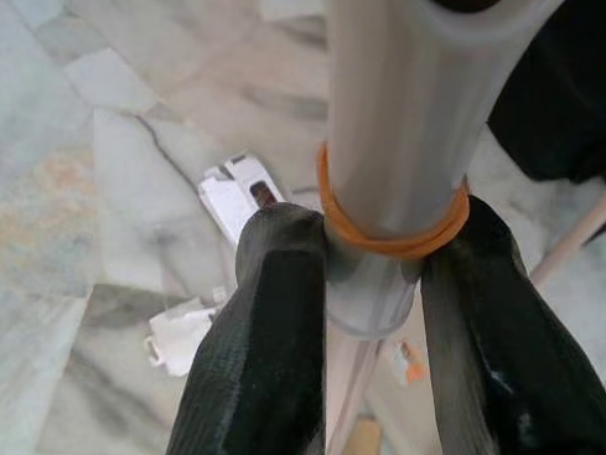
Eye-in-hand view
less depth (the surface at x=452, y=67 vs the surface at x=502, y=191):
The surface at x=452, y=67.
the surface at x=14, y=108 depth estimate:
96 cm.
closer one (the surface at x=62, y=151, the surface at x=470, y=278):
The surface at x=470, y=278.
depth of the surface at x=285, y=212:
9 cm.
true distance the surface at x=215, y=62 to the surface at x=452, y=67:
103 cm.
the surface at x=215, y=62 depth estimate:
103 cm.
3D dist the surface at x=470, y=278 to the surface at x=14, y=108:
107 cm.
direct distance the surface at x=502, y=191–the surface at x=62, y=151:
83 cm.
